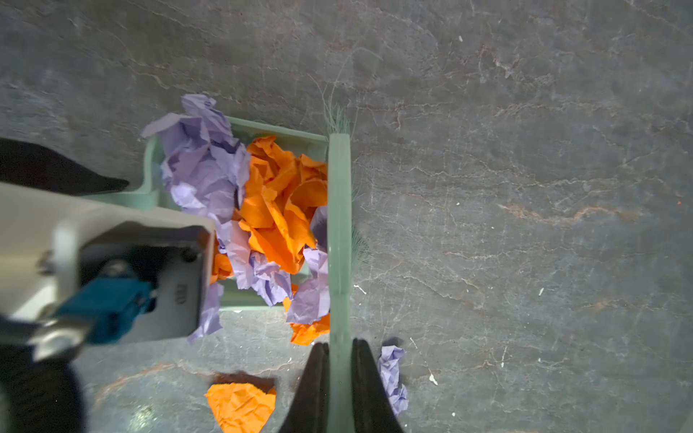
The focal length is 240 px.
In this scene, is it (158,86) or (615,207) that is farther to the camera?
(615,207)

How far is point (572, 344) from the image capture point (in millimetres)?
287

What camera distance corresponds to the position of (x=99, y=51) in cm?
17.7

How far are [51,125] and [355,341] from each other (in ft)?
0.86

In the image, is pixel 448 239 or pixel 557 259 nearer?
pixel 448 239

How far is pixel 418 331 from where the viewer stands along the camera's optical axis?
254 mm

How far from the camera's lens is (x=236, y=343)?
23.0cm

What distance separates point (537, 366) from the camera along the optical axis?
285 millimetres

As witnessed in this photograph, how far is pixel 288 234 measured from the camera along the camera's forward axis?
16.6 cm

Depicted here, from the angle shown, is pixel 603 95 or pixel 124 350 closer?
pixel 124 350

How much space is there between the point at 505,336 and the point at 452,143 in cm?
21.3

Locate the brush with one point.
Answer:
(339, 209)

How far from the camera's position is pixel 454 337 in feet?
0.86

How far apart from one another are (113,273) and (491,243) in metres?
0.29

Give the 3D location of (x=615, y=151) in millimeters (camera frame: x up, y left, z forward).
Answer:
(63, -287, 251)

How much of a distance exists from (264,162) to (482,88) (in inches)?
8.04

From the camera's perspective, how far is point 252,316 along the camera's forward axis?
0.23m

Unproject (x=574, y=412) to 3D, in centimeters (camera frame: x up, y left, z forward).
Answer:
(-23.3, -29.9, 30.6)
